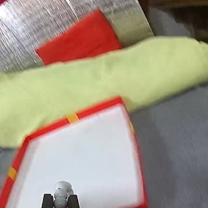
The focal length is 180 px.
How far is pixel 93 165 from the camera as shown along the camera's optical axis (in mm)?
291

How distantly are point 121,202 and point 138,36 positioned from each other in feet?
2.865

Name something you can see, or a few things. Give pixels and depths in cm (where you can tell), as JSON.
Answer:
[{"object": "white pearl bracelet", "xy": [61, 203]}, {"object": "tray", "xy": [7, 188], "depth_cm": 29.8}]

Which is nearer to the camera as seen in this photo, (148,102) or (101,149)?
(101,149)

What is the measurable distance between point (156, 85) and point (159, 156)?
0.563 feet

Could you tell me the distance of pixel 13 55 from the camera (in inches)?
37.59

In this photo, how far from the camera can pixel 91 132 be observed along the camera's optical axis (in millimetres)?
377

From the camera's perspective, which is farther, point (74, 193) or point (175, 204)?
point (74, 193)

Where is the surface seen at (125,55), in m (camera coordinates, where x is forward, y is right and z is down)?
(0.463, 0.059, -0.126)

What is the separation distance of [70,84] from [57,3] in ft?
2.192

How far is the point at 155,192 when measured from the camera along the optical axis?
0.214 m

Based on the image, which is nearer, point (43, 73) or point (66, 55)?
point (43, 73)

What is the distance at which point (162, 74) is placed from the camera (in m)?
0.385

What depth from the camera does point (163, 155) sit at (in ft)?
0.879

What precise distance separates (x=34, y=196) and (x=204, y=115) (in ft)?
1.150

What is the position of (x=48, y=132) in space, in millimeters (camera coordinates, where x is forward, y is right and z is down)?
(438, -139, 70)

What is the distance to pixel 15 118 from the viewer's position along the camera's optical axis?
17.45 inches

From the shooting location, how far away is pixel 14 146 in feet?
1.546
